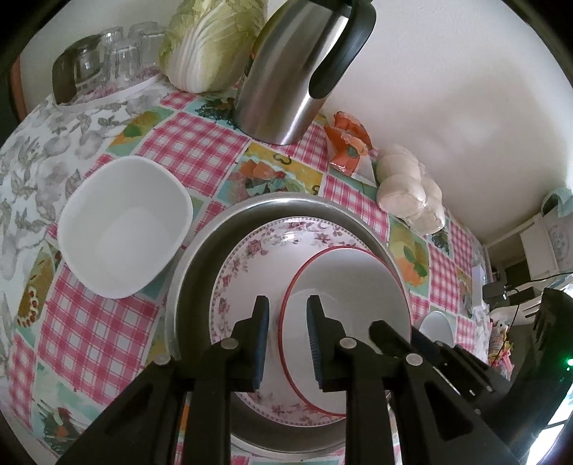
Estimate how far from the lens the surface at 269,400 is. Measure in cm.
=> around 13.4 cm
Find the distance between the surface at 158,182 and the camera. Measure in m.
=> around 0.156 m
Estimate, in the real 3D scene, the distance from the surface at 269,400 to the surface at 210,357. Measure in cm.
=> around 10.2 cm
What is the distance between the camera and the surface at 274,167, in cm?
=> around 27.9 cm
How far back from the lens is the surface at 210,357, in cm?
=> around 6.7 cm
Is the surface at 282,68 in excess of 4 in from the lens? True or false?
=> true
